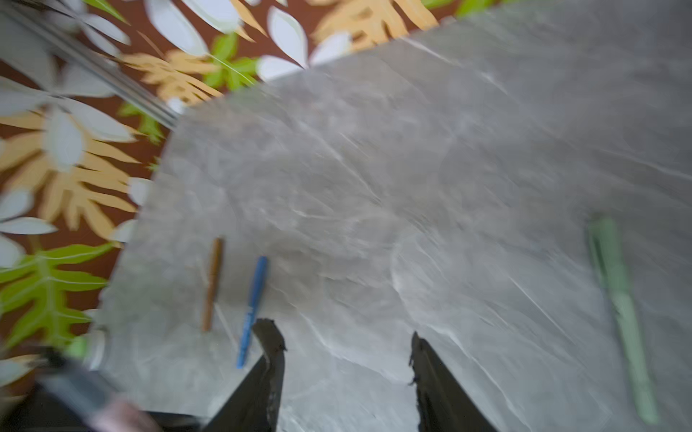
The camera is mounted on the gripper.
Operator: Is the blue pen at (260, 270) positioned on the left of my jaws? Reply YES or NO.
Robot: YES
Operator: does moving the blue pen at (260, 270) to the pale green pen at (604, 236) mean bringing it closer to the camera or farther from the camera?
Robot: closer
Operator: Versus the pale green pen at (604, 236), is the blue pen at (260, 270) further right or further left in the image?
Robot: left
